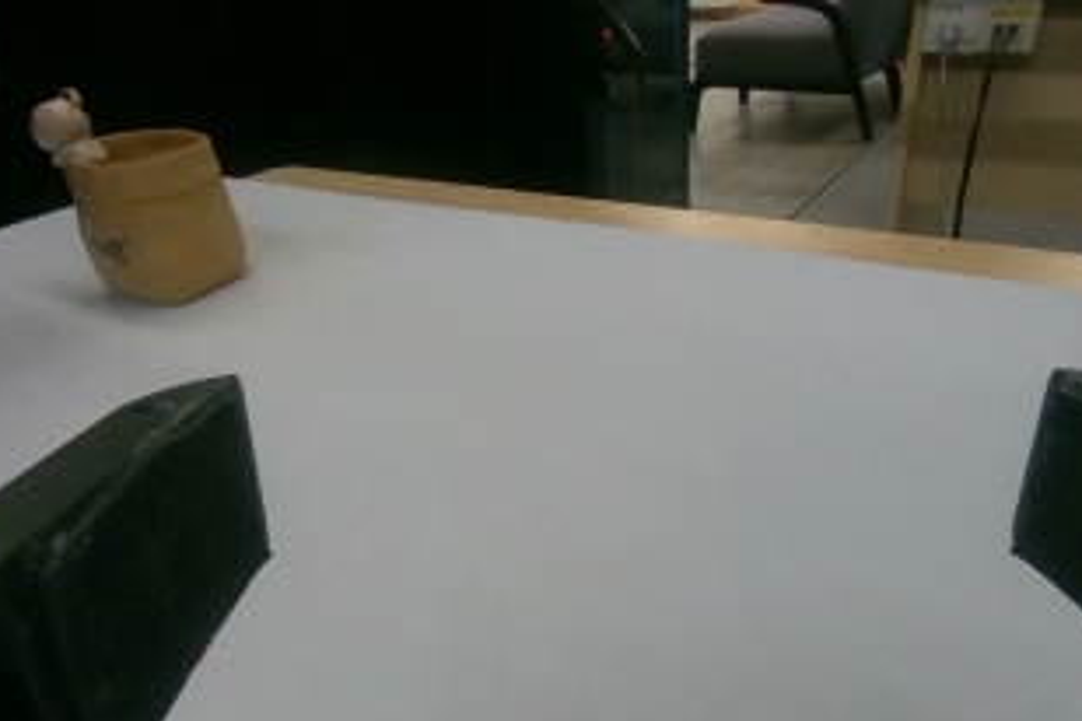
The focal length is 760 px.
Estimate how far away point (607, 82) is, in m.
1.607
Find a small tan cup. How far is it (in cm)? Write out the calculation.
Pixel: (159, 225)
Opposite edges: (86, 238), (226, 192)
Size in the image = sqrt((226 - 86)^2 + (238 - 192)^2) = 147 px
True size: about 7.5 cm
Distance from the camera = focal length * true size / size in the image = 760 * 7.5 / 147 = 38.8 cm
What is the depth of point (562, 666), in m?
0.195
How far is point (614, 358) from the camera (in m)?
0.327
